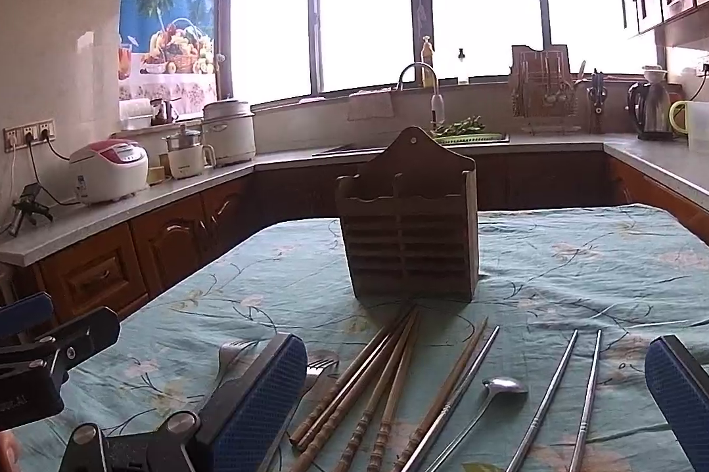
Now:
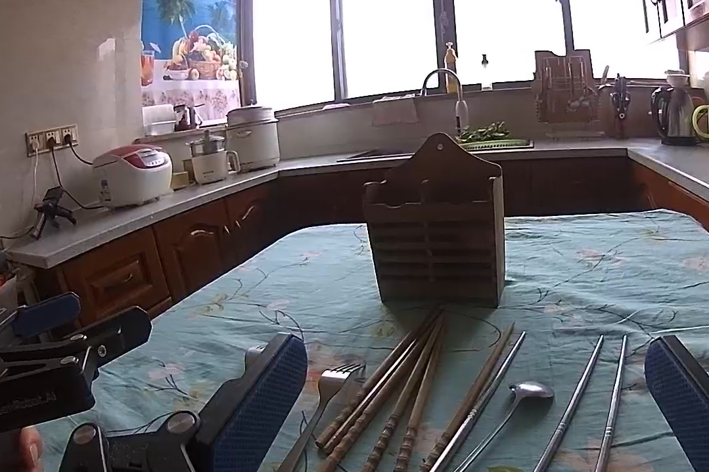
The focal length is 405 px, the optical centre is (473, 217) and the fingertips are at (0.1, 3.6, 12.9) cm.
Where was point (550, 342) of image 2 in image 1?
[525, 337]
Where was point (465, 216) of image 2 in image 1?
[438, 210]
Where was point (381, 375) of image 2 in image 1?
[354, 370]
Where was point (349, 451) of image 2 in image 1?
[323, 449]
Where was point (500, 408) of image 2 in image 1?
[474, 403]
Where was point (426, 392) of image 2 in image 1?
[399, 388]
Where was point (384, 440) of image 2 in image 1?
[358, 436]
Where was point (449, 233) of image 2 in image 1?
[422, 227]
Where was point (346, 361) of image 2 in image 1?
[319, 357]
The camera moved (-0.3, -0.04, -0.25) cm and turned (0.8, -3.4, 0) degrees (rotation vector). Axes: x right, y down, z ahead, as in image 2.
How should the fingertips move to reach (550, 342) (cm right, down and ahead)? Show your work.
In image 1: (525, 337)
Lens distortion: small
With the camera's turn undone = (525, 337) rotated by (-0.8, 3.4, 0) degrees = (550, 344)
Shift in y = 344 - 342 = 2 px, too small to triangulate
Estimated depth: about 33.0 cm
Right of the camera: about 6.6 cm
Down from the camera: about 10.6 cm
From the fingertips = (right, down, depth) - fingertips = (6.6, 10.6, 33.0) - (0.1, 3.6, 12.9) = (6.5, 7.0, 20.1) cm
Is that point where the fingertips would close? no
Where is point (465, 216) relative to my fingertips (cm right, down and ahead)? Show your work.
In image 1: (438, 210)
Lens distortion: small
With the camera's turn undone = (438, 210) rotated by (-0.8, 3.4, 0) degrees = (462, 216)
Shift in x = 462 - 465 = -3 px, too small to triangulate
Estimated depth: about 38.9 cm
Right of the camera = (x - centre x) * depth / focal length = (465 - 473) * 38.9 / 405 = -0.8 cm
Down from the camera = (y - centre y) * depth / focal length = (216 - 217) * 38.9 / 405 = -0.1 cm
From the fingertips = (right, down, depth) - fingertips = (-0.8, -0.1, 38.9) - (0.1, 3.6, 12.9) = (-0.9, -3.7, 26.0) cm
Is that point where the fingertips would close? no
